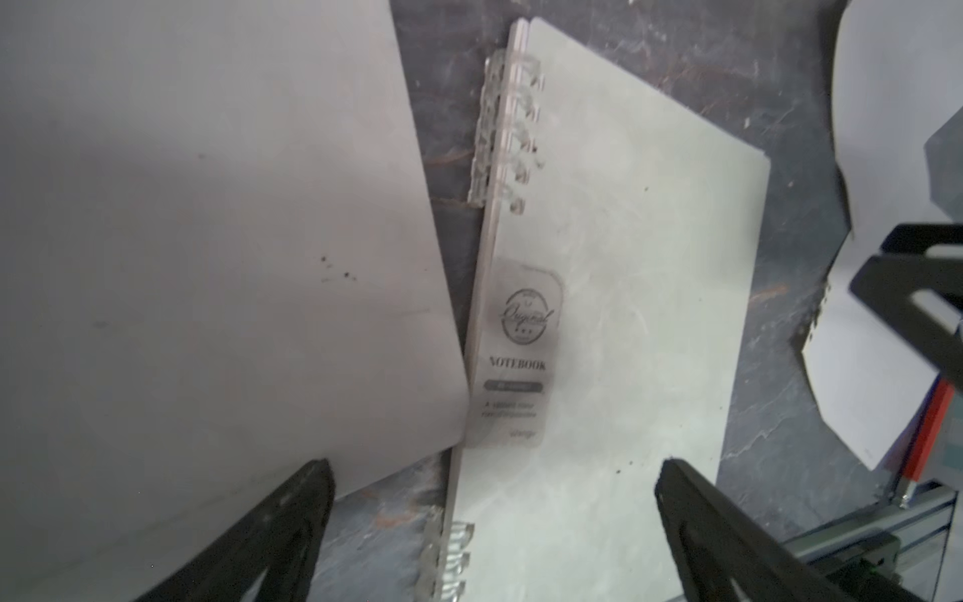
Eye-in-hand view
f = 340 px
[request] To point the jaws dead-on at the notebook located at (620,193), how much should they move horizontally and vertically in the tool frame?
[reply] 5.2 cm to the right and 6.1 cm up
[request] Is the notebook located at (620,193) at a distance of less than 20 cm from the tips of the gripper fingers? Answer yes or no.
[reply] yes
